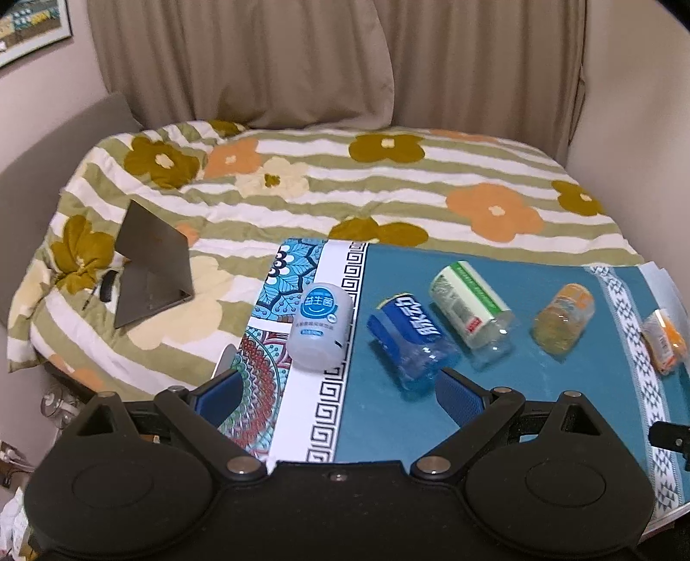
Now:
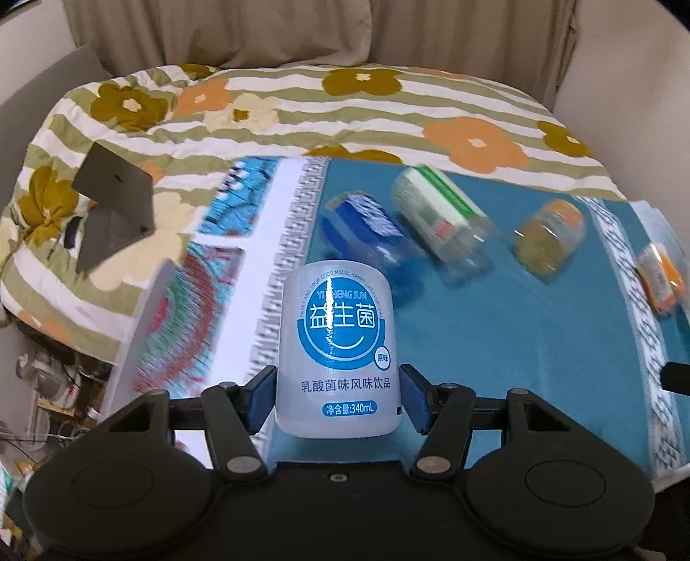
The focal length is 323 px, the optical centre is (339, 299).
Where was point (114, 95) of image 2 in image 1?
[146, 149]
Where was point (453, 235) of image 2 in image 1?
[481, 327]
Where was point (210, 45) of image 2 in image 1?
[237, 102]
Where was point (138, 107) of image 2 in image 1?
[170, 163]
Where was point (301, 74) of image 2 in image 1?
[328, 140]
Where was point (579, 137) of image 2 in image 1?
[592, 193]
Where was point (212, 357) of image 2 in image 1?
[274, 433]
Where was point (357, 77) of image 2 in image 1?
[382, 143]
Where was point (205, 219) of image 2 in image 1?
[258, 303]
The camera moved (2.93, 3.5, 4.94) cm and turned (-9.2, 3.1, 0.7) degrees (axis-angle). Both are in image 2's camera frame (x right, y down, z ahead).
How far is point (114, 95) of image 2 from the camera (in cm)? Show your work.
Match in image 1: (146, 149)
Lens distortion: too large to triangulate
Depth ≈ 75.2 cm
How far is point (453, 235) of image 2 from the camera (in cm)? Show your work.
Match in image 1: (481, 327)
Lens distortion: too large to triangulate
Depth ≈ 26.4 cm
